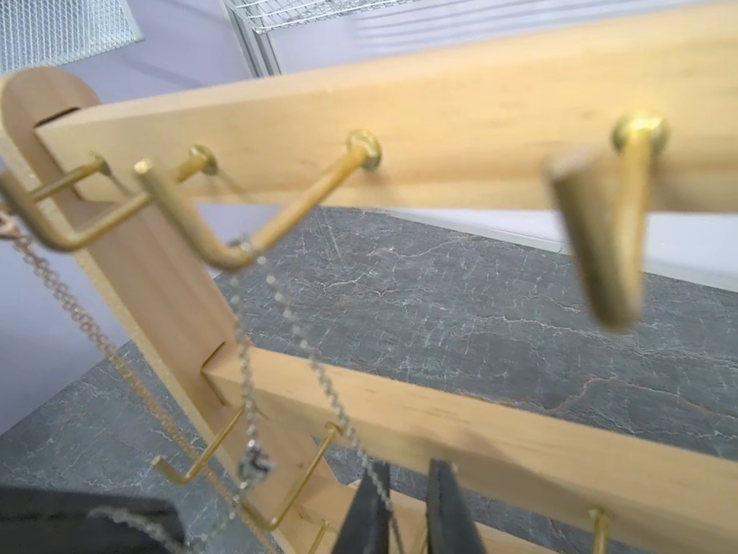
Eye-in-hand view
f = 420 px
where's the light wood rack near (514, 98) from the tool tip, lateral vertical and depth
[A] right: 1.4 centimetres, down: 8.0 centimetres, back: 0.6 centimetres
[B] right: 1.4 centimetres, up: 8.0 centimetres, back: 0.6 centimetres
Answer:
[B] right: 1.4 centimetres, up: 8.0 centimetres, back: 0.6 centimetres
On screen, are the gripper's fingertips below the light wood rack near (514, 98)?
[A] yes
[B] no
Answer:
[A] yes
